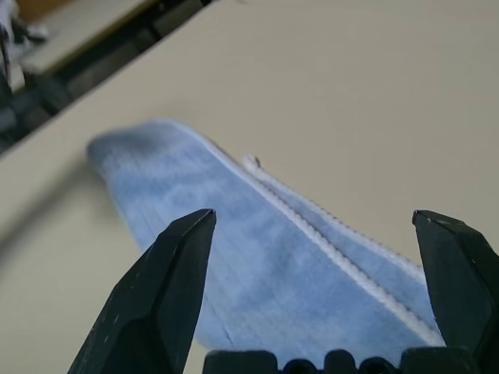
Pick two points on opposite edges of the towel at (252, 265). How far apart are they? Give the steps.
Actual size: about 12.4 cm
Endpoints: (202, 342), (298, 195)
Size in the image = sqrt((298 - 202)^2 + (342 - 195)^2) = 176 px
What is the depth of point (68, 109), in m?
0.639
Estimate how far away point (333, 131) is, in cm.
33.2
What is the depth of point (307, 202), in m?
0.281
